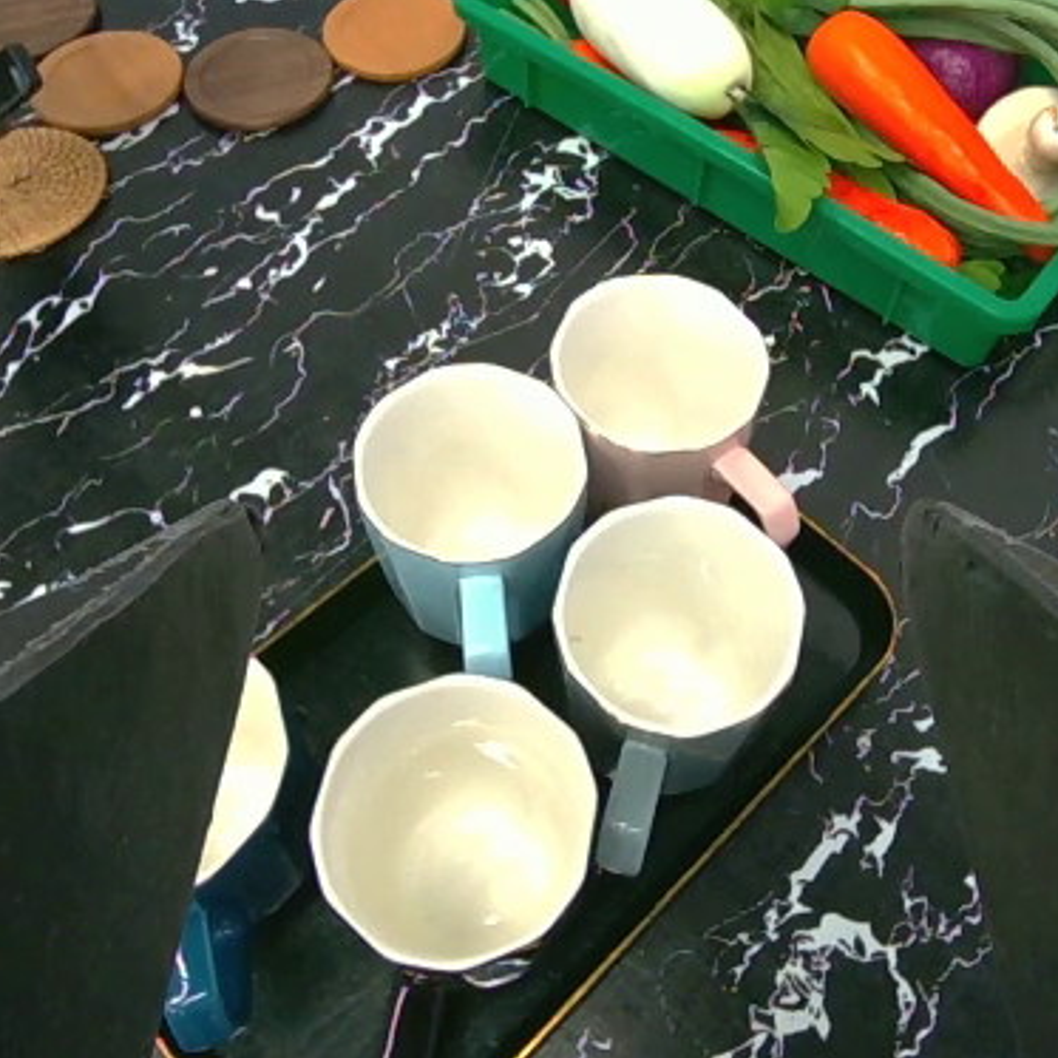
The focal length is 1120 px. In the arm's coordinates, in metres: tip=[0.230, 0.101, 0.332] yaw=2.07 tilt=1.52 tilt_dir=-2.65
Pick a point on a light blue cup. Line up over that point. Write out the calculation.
Light blue cup: pixel (469, 458)
Going straight down, the gripper lands at: (569, 898)
Gap right in the image: about -0.039 m
Gap up in the image: about 0.159 m
Image right, in the arm's axes = (cos(yaw), sin(yaw)) = (cos(2.07), sin(2.07)) = (-0.479, 0.878)
Image up, in the arm's axes = (-sin(yaw), cos(yaw)) = (-0.878, -0.479)
Move = gap right * image right + gap up * image up = -0.039 * (-0.479, 0.878) + 0.159 * (-0.878, -0.479) = (-0.121, -0.110) m
New position = tip + move = (0.230, 0.101) + (-0.121, -0.110) = (0.109, -0.009) m
Distance to move = sqrt((-0.121)^2 + (-0.110)^2) = 0.164 m
Lined up before the move (within 0.02 m)? 0.164 >= 0.02, so no
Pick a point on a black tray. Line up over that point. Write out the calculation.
Black tray: pixel (350, 650)
Going straight down, the gripper lands at: (569, 898)
Gap right in the image: about -0.092 m
Gap up in the image: about 0.120 m
Image right, in the arm's axes = (cos(yaw), sin(yaw)) = (cos(2.07), sin(2.07)) = (-0.479, 0.878)
Image up, in the arm's axes = (-sin(yaw), cos(yaw)) = (-0.878, -0.479)
Move = gap right * image right + gap up * image up = -0.092 * (-0.479, 0.878) + 0.120 * (-0.878, -0.479) = (-0.061, -0.138) m
New position = tip + move = (0.230, 0.101) + (-0.061, -0.138) = (0.169, -0.037) m
Distance to move = sqrt((-0.061)^2 + (-0.138)^2) = 0.151 m
Lined up before the move (within 0.02 m)? 0.151 >= 0.02, so no
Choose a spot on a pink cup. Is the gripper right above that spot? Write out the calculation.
Pink cup: pixel (659, 364)
Going straight down, the gripper lands at: (569, 898)
Gap right in the image: about 0.034 m
Gap up in the image: about 0.202 m
Image right, in the arm's axes = (cos(yaw), sin(yaw)) = (cos(2.07), sin(2.07)) = (-0.479, 0.878)
Image up, in the arm's axes = (-sin(yaw), cos(yaw)) = (-0.878, -0.479)
Move = gap right * image right + gap up * image up = 0.034 * (-0.479, 0.878) + 0.202 * (-0.878, -0.479) = (-0.194, -0.067) m
New position = tip + move = (0.230, 0.101) + (-0.194, -0.067) = (0.036, 0.034) m
Distance to move = sqrt((-0.194)^2 + (-0.067)^2) = 0.205 m
Lined up (within 0.02 m)? 0.205 >= 0.02, so no
